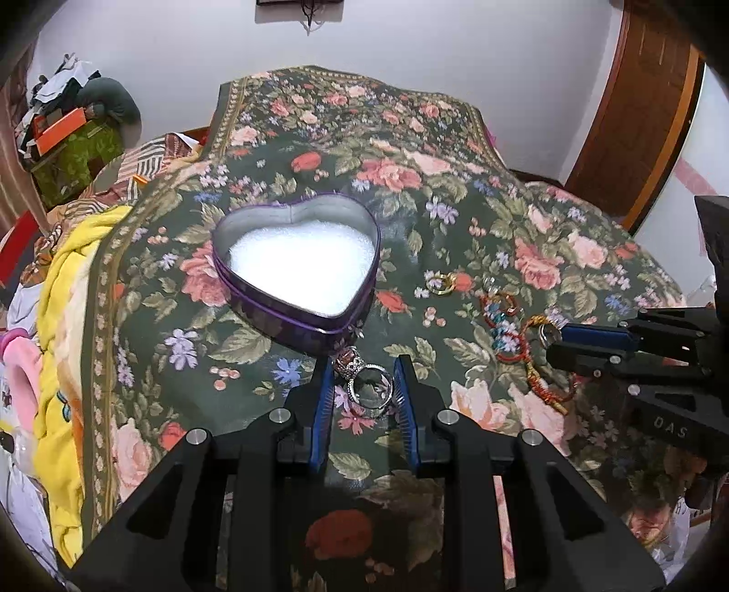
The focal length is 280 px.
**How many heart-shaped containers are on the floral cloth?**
There is one heart-shaped container.

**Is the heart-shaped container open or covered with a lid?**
It is open, with no lid covering it.

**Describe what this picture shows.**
A black gripper with blue pads reaches toward a ring on a dark floral cloth, with other jewellery and a heart-shaped tin nearby, a second gripper at the right, and piled fabrics at the left.

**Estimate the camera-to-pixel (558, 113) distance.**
133.1cm.

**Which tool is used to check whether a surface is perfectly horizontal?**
A spirit level

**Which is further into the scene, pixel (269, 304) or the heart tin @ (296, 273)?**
The heart tin @ (296, 273).

